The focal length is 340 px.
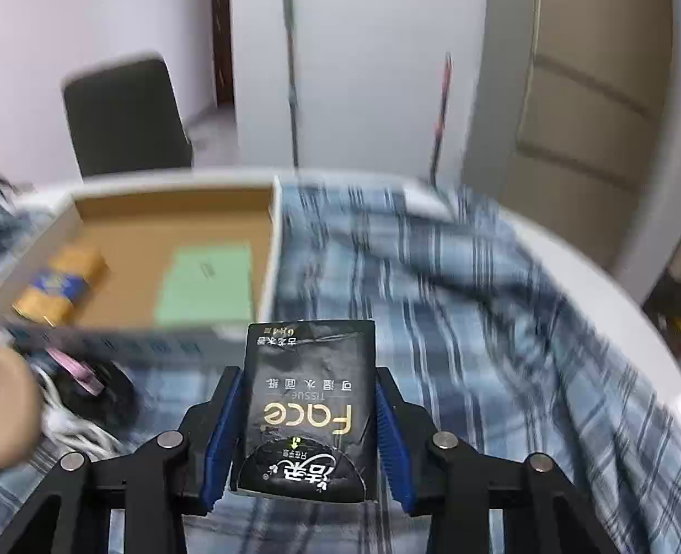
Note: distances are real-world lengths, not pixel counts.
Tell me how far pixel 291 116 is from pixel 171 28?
2400mm

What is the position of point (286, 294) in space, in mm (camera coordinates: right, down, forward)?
(-41, 14, 255)

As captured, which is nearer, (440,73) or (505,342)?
(505,342)

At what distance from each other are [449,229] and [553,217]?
2.743 feet

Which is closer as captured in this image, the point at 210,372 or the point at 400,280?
the point at 210,372

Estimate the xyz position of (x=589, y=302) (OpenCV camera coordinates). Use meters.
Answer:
(0.262, 0.023, 0.283)

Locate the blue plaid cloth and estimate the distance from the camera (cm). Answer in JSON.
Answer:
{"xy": [442, 317], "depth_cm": 24.8}

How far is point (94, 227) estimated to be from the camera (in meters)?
0.307

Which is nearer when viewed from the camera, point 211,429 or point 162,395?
point 211,429

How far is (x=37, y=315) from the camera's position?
183 mm

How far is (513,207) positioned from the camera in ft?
2.931

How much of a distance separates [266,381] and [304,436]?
0.023m

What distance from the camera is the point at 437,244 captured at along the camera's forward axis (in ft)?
0.877

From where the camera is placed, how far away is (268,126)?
1274mm

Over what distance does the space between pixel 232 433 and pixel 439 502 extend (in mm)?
63

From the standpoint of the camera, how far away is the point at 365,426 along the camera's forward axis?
10.0cm

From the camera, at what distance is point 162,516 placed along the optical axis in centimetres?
4.6

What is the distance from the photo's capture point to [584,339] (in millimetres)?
189
